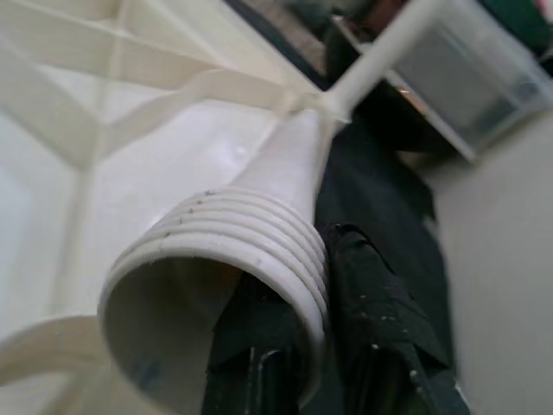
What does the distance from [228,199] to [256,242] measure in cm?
1.6

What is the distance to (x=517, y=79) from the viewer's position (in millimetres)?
535

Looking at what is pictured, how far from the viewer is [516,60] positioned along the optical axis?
1.719 feet

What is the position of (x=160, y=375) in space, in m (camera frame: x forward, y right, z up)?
(0.072, -0.024, -0.035)

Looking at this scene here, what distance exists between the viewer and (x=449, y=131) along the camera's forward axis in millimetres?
606

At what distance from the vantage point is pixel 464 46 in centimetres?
53.7

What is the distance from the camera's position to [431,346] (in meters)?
0.059

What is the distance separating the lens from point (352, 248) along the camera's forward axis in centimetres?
7.8

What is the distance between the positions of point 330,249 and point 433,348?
29 millimetres

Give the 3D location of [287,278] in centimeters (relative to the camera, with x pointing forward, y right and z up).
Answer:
(6.2, 0.2, -1.3)

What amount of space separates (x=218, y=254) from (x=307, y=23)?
2.947 feet

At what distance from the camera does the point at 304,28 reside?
0.829m

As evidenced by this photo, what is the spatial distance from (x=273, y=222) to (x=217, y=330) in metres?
0.023

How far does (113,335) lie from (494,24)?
63.8 cm

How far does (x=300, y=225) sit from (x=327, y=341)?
2.4cm

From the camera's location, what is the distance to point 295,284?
6.2cm

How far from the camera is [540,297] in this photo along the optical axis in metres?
0.353

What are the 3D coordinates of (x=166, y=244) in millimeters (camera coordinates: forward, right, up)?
(61, -19, -7)
